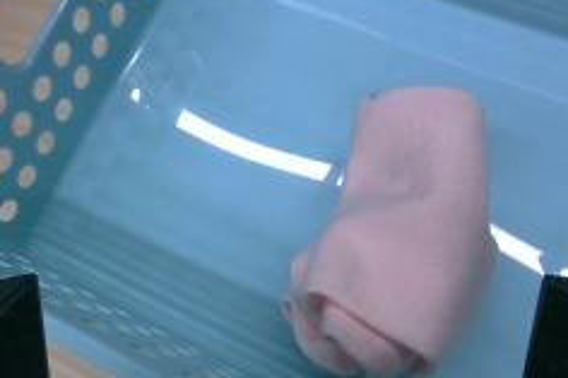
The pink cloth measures 0.047m across.
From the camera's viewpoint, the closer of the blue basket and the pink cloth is the pink cloth.
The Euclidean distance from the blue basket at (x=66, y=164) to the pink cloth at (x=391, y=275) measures 0.147m.
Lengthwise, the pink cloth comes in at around 0.089m.
